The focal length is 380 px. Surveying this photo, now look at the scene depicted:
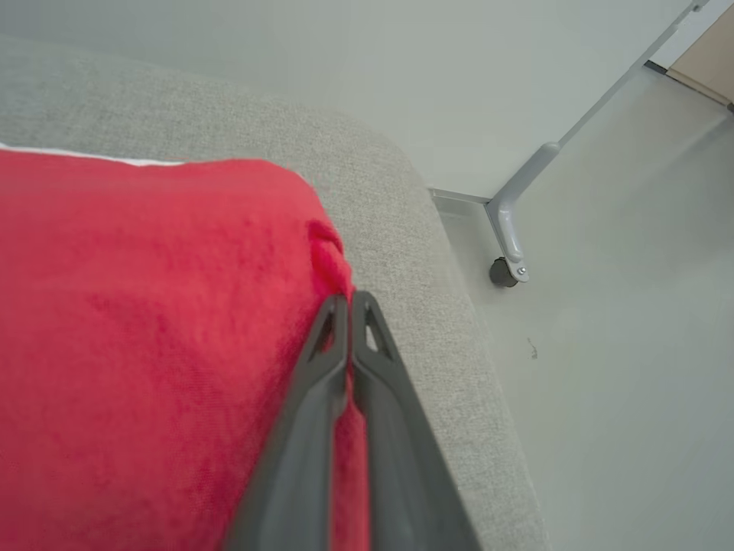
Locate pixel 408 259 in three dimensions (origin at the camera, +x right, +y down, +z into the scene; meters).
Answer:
(0.028, -0.010, 0.254)

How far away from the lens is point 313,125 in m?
0.29

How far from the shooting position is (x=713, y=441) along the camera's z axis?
880 millimetres

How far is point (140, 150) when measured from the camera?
7.61 inches

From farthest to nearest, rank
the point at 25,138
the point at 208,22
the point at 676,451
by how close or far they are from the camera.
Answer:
the point at 676,451, the point at 208,22, the point at 25,138

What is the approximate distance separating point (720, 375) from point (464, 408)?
4.061ft

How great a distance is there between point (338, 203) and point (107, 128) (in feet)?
0.45

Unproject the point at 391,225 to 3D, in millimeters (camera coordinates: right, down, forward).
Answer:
(17, -35, 265)

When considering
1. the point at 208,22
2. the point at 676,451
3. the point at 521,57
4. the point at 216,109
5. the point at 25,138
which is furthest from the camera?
the point at 676,451

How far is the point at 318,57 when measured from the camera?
0.52 meters

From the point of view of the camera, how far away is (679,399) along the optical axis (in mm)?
925

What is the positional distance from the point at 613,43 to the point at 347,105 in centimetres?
42.6

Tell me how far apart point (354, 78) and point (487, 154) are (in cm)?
32.6

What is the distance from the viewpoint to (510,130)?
71.6 cm

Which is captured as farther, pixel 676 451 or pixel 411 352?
pixel 676 451

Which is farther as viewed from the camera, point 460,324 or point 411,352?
point 460,324

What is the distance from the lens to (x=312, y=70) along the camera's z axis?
537 mm

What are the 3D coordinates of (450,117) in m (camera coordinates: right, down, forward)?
(0.144, -0.272, 0.662)

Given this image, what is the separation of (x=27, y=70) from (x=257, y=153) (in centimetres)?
13.4

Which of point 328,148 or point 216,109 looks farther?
point 328,148

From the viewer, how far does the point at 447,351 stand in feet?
0.74

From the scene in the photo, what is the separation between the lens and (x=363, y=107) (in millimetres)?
605

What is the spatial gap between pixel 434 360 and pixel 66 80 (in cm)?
26.3
